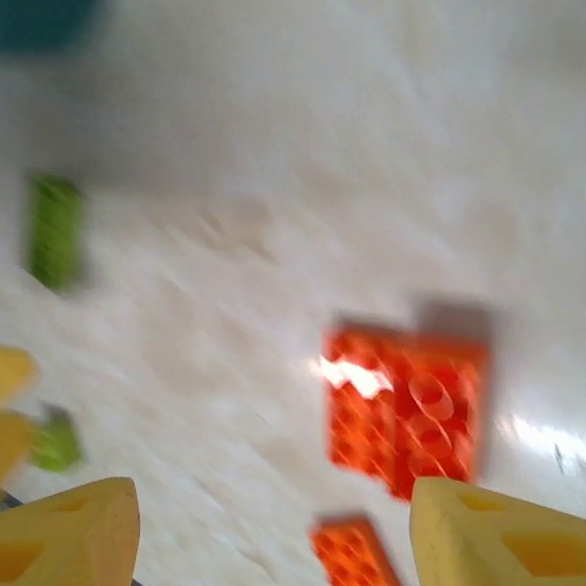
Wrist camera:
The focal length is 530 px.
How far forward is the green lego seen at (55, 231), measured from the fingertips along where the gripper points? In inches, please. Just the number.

8

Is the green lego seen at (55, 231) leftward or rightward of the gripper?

left

